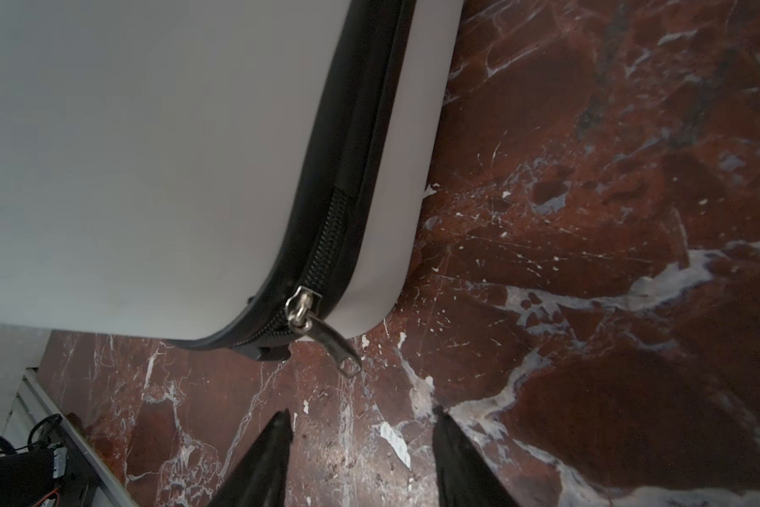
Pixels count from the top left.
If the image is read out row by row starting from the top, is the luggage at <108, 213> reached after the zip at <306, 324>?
No
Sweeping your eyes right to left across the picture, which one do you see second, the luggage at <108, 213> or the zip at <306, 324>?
The luggage
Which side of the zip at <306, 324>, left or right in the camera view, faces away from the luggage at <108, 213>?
Right
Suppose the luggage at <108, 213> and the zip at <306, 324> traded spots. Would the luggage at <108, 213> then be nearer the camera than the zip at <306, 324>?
No
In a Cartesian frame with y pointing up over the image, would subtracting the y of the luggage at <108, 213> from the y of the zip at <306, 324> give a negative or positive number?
Negative
